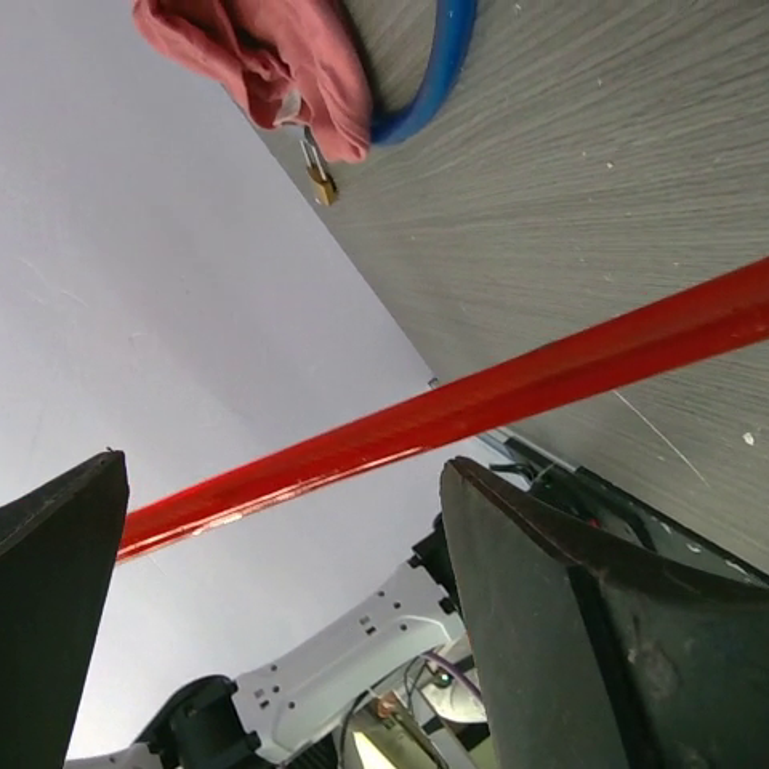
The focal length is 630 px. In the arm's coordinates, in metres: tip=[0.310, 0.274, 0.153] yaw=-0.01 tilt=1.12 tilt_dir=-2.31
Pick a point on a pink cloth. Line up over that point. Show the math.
Pink cloth: pixel (281, 55)
Going straight down, the gripper lands at: (283, 467)
Gap right in the picture ~ -0.177 m
Gap up in the picture ~ -0.242 m, after correcting for the viewing angle (in raw pixels, the point is above the landing spot)
Picture right, in the arm's axes = (cos(yaw), sin(yaw)) = (cos(-0.01), sin(-0.01)) = (1.000, -0.010)
Picture up, in the arm's axes = (-sin(yaw), cos(yaw)) = (0.010, 1.000)
Move = gap right * picture right + gap up * picture up = -0.177 * (1.000, -0.010) + (-0.242) * (0.010, 1.000) = (-0.179, -0.240) m
New position = tip + move = (0.310, 0.274) + (-0.179, -0.240) = (0.131, 0.034) m
Length of the move = sqrt((-0.179)**2 + (-0.240)**2) = 0.299 m
Already lined up (within 0.02 m)? 0.299 >= 0.02, so no
